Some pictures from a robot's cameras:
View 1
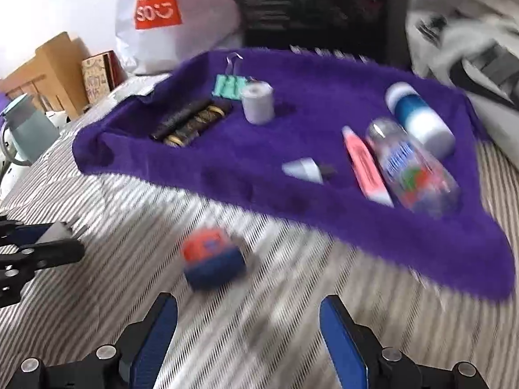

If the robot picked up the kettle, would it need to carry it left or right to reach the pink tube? right
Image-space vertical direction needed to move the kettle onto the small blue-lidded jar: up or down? down
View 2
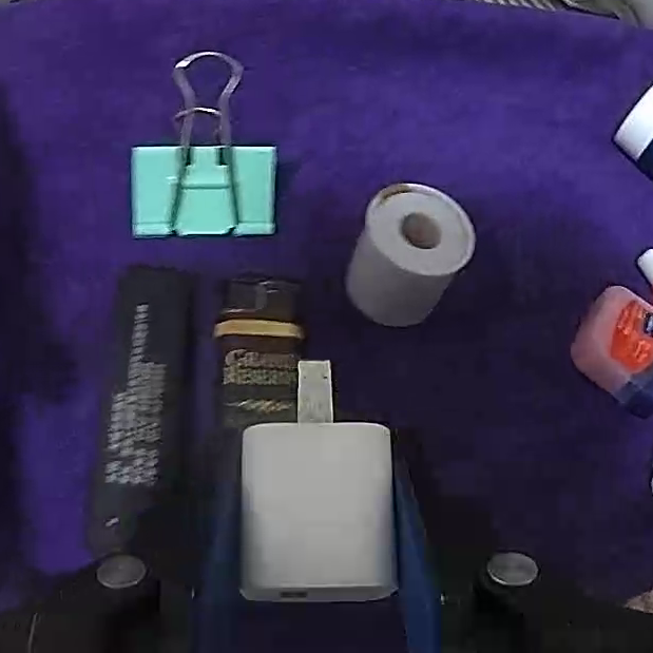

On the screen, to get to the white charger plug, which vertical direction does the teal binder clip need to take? down
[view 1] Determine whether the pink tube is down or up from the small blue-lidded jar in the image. up
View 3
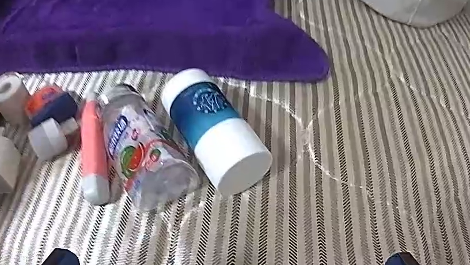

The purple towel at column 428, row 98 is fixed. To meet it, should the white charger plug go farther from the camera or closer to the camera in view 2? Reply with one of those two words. farther
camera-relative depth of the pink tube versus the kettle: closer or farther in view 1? closer
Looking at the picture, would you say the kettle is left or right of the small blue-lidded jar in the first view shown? left
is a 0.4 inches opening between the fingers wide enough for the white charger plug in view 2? no
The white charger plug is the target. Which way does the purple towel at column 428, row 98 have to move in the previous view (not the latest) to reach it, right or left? left
